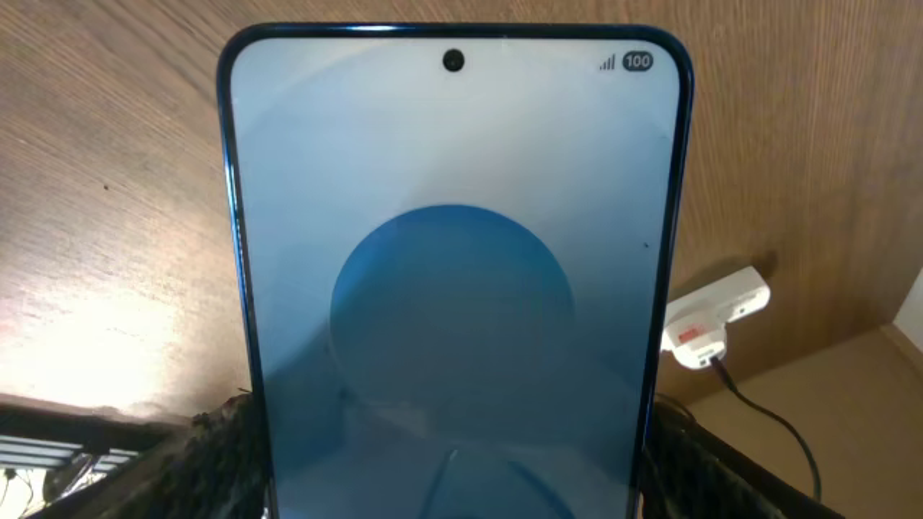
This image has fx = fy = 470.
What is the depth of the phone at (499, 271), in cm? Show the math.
Actual size: about 7.6 cm
Opposite edges: (238, 271), (668, 271)
Size in pixels = 668 - 238 = 430 px
Distance from the camera = focal length * actual size / size in pixels = 470 * 7.6 / 430 = 8.3 cm
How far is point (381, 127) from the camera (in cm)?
7.7
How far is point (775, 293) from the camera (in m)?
0.515
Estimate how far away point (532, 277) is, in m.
0.082
